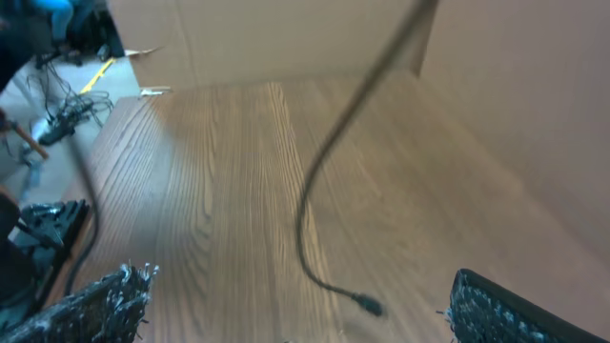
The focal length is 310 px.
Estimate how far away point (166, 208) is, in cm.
51.0
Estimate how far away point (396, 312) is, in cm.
37.3
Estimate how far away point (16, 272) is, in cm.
35.9
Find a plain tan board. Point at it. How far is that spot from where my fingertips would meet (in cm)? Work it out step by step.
Where the fingertips would meet: at (301, 283), depth ≈ 9.5 cm
Plain tan board: at (233, 41), depth ≈ 77.4 cm
Forward = object depth − fingertip depth = 77.4 − 9.5 = 67.9 cm
Right of the fingertips ≈ -17.2 cm
Down from the fingertips ≈ -35.7 cm
Straight-line distance = √(forward² + right² + down²) = √(67.9² + (-17.2)² + (-35.7)²) = 78.6 cm
